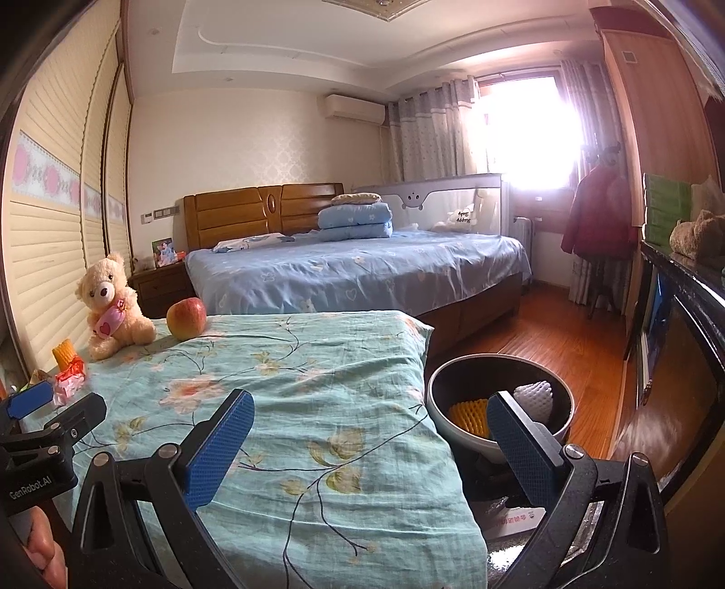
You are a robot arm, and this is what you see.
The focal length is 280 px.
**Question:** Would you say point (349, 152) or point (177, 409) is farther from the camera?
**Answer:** point (349, 152)

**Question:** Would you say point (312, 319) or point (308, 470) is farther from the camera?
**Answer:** point (312, 319)

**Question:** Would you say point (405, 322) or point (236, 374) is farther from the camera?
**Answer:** point (405, 322)

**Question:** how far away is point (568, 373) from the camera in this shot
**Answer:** approximately 103.9 cm

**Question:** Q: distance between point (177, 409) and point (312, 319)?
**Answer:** approximately 31.4 cm

